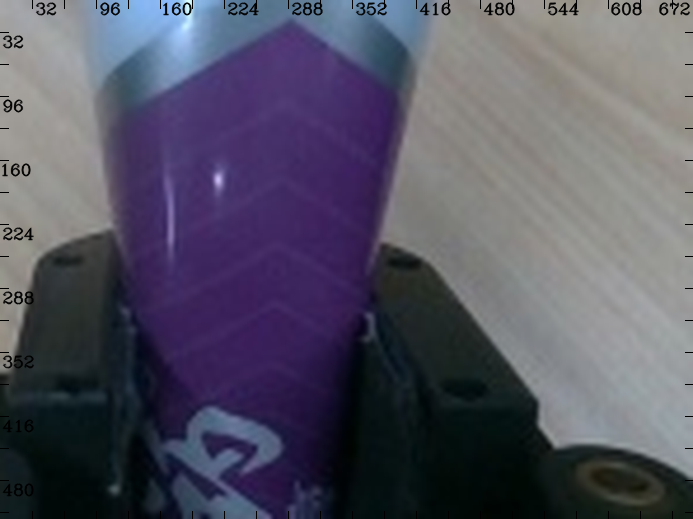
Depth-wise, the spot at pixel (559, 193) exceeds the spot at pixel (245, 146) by 144 mm.
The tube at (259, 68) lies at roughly 80 mm from the camera.
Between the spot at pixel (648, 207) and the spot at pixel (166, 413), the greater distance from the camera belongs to the spot at pixel (648, 207).
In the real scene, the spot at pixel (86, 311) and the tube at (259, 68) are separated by 25 mm, point to point.
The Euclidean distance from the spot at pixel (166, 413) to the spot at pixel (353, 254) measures 21 mm.
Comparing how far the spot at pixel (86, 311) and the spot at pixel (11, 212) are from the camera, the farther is the spot at pixel (11, 212).
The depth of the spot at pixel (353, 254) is 86 mm.
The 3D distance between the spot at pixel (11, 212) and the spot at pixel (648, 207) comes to 131 mm.
